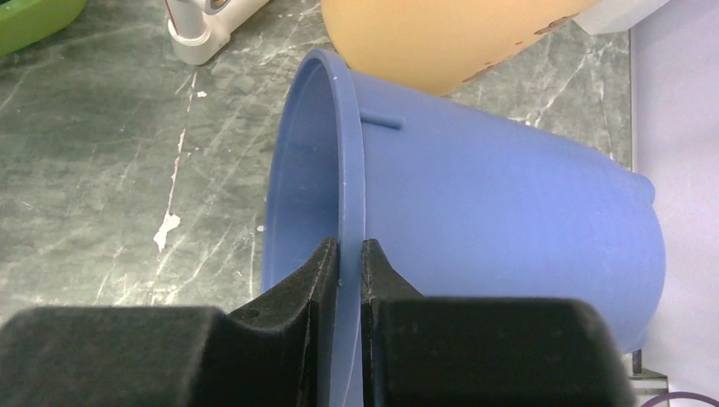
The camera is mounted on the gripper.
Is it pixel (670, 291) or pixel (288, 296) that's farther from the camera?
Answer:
pixel (670, 291)
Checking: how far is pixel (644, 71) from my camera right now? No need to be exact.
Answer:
About 24 inches.
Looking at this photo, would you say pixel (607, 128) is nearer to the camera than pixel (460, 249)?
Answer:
No.
